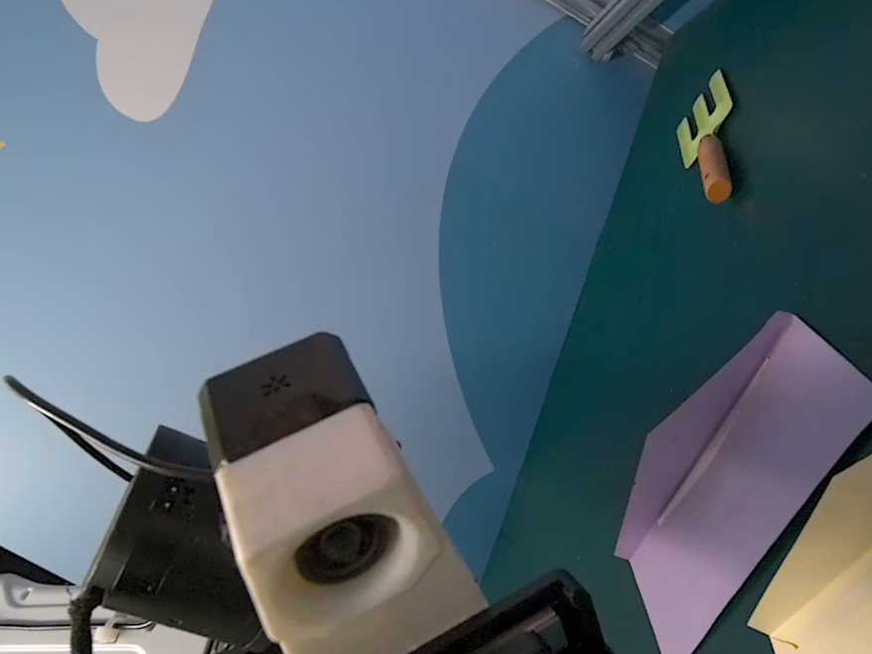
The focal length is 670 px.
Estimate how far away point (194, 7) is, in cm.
70.1
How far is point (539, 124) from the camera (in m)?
0.811
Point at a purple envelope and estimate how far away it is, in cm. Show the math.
Pixel: (749, 445)
Endpoints: (638, 584), (826, 343)
Span in pixels = sqrt((826 - 638)^2 + (584 - 343)^2) = 306 px
Real span: about 21.1 cm
Depth = focal length * real span / span in pixels = 670 * 21.1 / 306 = 46.2 cm
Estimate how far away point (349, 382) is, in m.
0.135
